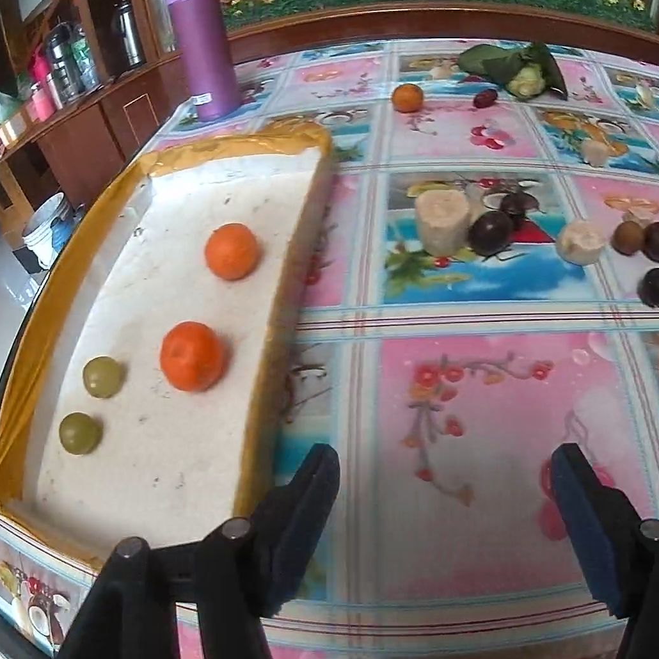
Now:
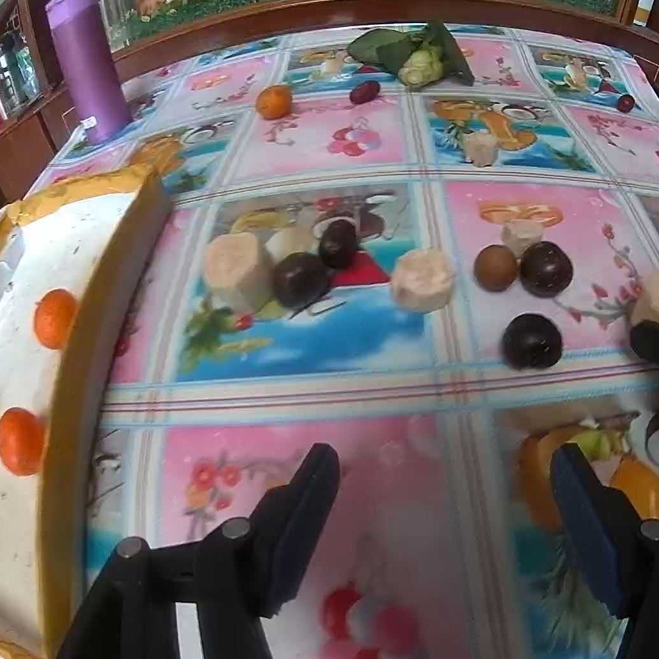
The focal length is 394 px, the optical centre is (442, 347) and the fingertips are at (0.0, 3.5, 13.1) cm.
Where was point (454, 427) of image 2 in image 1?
[618, 341]
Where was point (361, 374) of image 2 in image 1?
[547, 302]
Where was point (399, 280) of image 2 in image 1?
[568, 239]
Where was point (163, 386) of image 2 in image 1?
[370, 307]
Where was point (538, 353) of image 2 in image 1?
out of view
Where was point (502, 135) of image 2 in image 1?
[604, 143]
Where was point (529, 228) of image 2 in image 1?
[644, 213]
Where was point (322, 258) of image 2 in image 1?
[510, 218]
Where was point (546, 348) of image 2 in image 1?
out of view
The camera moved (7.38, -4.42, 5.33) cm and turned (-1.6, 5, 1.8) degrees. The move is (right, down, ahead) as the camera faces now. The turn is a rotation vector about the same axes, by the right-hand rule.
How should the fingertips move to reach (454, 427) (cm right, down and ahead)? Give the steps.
In image 1: (618, 341)
Lens distortion: too large to triangulate
Depth ~ 15.5 cm
Right of the camera = (x - centre x) * depth / focal length = (454 - 442) * 15.5 / 394 = 0.5 cm
Down from the camera = (y - centre y) * depth / focal length = (427 - 347) * 15.5 / 394 = 3.1 cm
Offset = (right, down, depth) - fingertips = (0.5, 3.1, 15.5) - (0.0, 3.5, 13.1) = (0.5, -0.4, 2.4) cm
Would closing now pinch that exact spot? no
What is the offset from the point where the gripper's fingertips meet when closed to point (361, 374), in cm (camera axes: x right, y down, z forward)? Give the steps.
In image 1: (547, 302)
Lens distortion: small
Without the rotation = (547, 302) rotated by (1.6, -5, -1.8) degrees = (510, 289)
Disparity in x = 510 - 361 = 149 px
Pixels from centre = 510 - 442 = 68 px
Depth = (focal length * move right - pixels from centre * move ahead) / disparity = (394 * 7.38 - 68 * 5.33) / 149 = (2907.72 - 362.44) / 149 = 2545.28 / 149 = 17.1 cm
Right of the camera = (x - centre x) * depth / focal length = (361 - 442) * 17.1 / 394 = -3.5 cm
Down from the camera = (y - centre y) * depth / focal length = (374 - 347) * 17.1 / 394 = 1.2 cm
Offset = (right, down, depth) - fingertips = (-3.5, 1.2, 17.1) - (0.0, 3.5, 13.1) = (-3.5, -2.3, 4.0) cm
Would closing now pinch that exact spot? no
